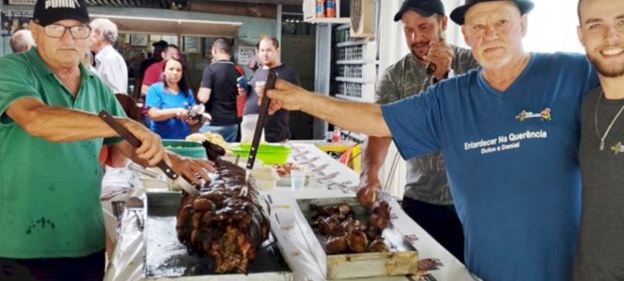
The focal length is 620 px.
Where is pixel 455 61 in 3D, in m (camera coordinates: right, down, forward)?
(0.82, -0.45, 3.50)

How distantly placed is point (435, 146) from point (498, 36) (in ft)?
1.63

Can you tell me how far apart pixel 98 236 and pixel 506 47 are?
1.84 m

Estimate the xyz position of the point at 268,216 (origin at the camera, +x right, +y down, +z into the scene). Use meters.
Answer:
(-0.18, 0.31, 2.58)

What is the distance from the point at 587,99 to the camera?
2079 mm

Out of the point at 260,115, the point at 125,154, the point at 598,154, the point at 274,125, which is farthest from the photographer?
the point at 274,125

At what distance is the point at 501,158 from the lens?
2.14m

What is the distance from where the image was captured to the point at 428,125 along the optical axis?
95.6 inches

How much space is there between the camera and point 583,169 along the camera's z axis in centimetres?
201

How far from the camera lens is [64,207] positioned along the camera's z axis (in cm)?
256

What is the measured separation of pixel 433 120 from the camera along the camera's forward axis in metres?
2.42

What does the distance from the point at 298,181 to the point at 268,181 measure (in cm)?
19

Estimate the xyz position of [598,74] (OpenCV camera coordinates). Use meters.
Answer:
(0.94, -0.22, 1.99)

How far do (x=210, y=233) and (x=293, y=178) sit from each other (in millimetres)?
1824

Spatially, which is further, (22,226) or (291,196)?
(291,196)

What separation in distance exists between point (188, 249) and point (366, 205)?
0.85 metres

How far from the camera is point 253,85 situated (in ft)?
25.4

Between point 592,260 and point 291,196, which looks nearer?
point 592,260

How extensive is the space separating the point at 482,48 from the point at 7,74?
1.81 meters

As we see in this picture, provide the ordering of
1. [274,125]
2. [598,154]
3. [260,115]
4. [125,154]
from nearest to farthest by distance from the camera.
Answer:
[598,154]
[260,115]
[125,154]
[274,125]

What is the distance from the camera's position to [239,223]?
211cm

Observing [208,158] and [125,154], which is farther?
[208,158]

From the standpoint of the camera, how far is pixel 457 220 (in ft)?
10.9
